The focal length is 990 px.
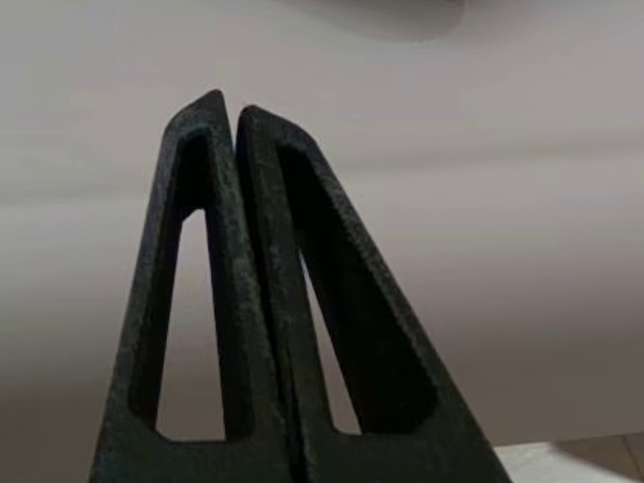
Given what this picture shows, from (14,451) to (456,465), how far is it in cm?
15.9

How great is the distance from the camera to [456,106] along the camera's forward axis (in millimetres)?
248

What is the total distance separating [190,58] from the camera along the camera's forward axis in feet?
0.821

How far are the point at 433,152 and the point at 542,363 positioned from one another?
5.3cm

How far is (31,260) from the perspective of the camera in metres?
0.199

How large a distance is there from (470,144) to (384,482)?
169mm

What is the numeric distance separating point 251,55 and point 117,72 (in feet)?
0.116

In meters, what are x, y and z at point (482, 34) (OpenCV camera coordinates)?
(0.042, -0.056, 0.269)

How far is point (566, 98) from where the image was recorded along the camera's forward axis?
0.254 metres

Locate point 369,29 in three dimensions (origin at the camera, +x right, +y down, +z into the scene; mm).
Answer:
(12, -57, 267)

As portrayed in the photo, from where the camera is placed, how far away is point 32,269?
0.650ft

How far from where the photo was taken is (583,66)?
0.864 feet

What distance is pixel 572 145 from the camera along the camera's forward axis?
24.2cm

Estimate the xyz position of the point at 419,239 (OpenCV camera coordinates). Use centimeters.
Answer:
(2.0, -0.1, 21.6)

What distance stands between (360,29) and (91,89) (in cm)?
7.5

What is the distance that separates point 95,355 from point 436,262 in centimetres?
7.4

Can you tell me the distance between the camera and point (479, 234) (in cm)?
21.9

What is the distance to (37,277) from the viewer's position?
198mm
